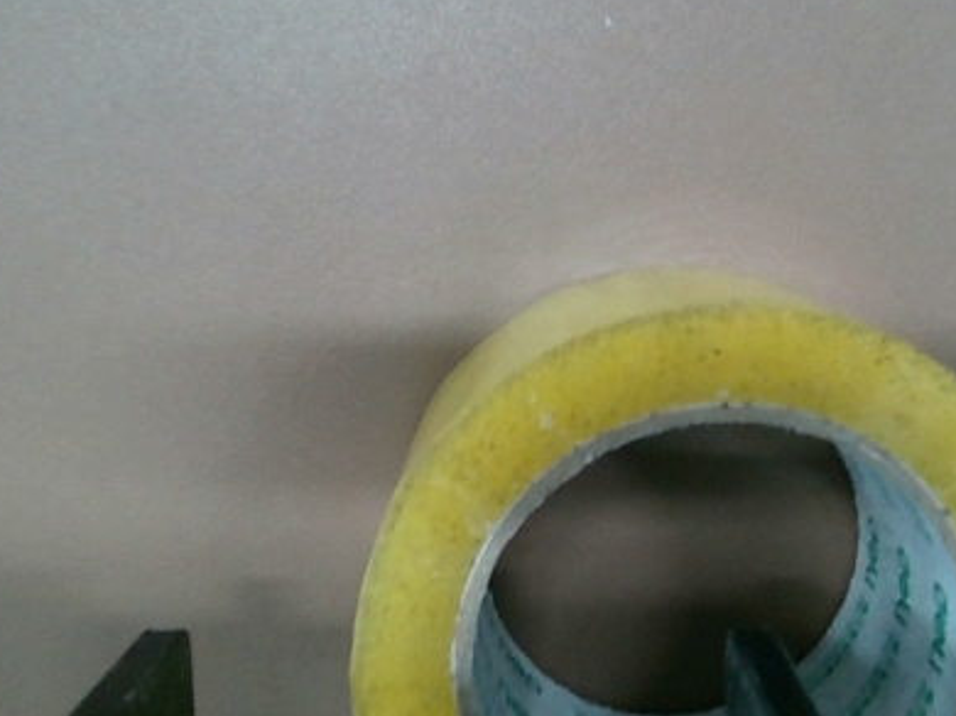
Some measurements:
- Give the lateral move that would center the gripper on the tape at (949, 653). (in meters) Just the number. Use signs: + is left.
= -0.076
